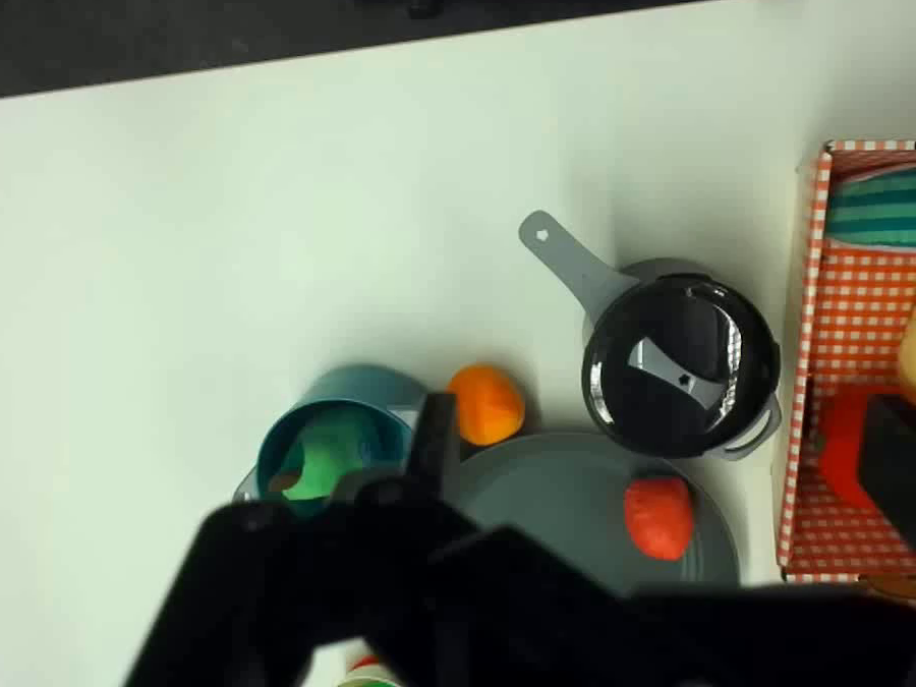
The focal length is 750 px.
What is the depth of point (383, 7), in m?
1.262
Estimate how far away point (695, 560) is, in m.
0.565
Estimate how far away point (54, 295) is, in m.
0.538
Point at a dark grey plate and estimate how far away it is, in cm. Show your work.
Pixel: (542, 484)
Endpoints: (486, 450), (738, 575)
Size in pixels = sqrt((738 - 486)^2 + (575 - 450)^2) = 281 px
Actual size: about 20.7 cm
Distance from the camera = focal length * actual size / size in pixels = 750 * 20.7 / 281 = 55.2 cm
